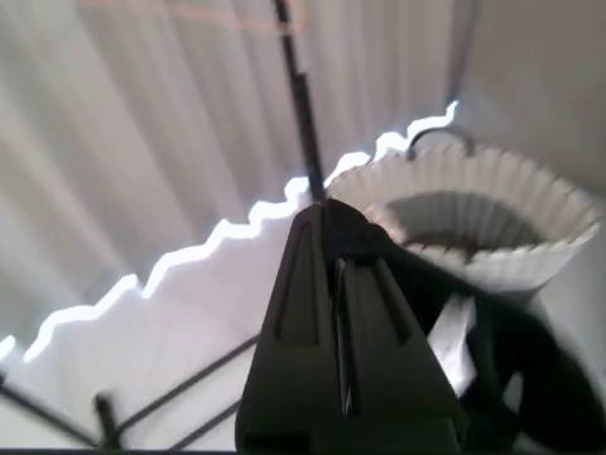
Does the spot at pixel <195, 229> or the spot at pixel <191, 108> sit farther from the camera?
The spot at pixel <195, 229>.
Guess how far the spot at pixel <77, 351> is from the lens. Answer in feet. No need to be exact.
Estimated at 4 feet.
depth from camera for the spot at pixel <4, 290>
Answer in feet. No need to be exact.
Approximately 4 feet.
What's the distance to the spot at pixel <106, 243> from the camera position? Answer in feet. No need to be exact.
That's 4 feet.
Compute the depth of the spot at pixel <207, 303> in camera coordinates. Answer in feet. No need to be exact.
About 4 feet from the camera.
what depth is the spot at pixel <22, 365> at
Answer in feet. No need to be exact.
Maybe 4 feet.
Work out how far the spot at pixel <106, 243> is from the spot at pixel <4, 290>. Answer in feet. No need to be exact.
I get 1 foot.
